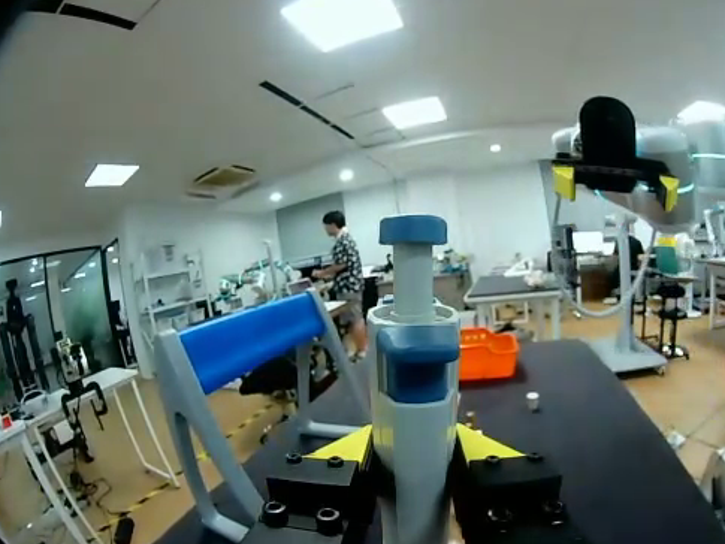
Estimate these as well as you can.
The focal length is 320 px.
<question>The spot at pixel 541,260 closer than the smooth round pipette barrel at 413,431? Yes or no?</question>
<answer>no</answer>
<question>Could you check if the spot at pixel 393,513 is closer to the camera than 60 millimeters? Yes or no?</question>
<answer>no</answer>
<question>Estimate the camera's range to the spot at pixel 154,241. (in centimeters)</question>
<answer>407.7 centimeters</answer>
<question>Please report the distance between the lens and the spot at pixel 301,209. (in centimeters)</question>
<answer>642.5 centimeters</answer>
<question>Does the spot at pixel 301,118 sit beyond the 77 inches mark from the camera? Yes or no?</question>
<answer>yes</answer>
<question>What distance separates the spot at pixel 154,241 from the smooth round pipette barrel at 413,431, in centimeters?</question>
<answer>515.2 centimeters</answer>
